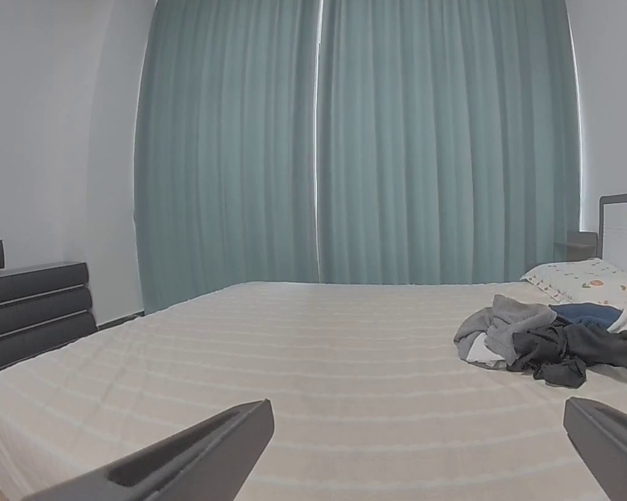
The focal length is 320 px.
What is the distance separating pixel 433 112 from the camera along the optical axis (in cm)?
175.9

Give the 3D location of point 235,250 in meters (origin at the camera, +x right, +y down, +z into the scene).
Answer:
(-0.555, 0.002, 2.329)

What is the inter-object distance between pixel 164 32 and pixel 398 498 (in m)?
3.40

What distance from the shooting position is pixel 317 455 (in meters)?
0.43

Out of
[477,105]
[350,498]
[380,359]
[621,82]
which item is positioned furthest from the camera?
[477,105]

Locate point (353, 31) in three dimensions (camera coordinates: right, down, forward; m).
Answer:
(0.186, -1.466, 1.888)

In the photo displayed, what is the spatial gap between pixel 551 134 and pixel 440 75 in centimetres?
79.9

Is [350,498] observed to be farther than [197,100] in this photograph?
No

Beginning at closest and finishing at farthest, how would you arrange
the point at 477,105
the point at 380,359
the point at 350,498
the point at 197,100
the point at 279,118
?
the point at 350,498 → the point at 380,359 → the point at 477,105 → the point at 279,118 → the point at 197,100

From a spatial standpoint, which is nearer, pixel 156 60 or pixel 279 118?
pixel 279 118

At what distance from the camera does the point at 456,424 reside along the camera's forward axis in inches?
17.33

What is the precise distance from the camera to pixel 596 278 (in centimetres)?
85.8

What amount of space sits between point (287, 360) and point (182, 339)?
0.38 m

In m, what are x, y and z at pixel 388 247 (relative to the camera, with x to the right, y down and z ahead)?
(0.457, -0.021, 1.942)

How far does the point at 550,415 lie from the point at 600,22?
1.97 meters

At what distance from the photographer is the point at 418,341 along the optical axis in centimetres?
81.4

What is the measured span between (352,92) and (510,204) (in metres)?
1.24

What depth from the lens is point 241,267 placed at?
7.625 ft

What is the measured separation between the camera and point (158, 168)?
100.19 inches

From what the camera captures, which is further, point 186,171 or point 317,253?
point 186,171

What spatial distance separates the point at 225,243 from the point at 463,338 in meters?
1.93

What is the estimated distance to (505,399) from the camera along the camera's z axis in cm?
47.3

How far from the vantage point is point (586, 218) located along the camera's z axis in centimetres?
139.9
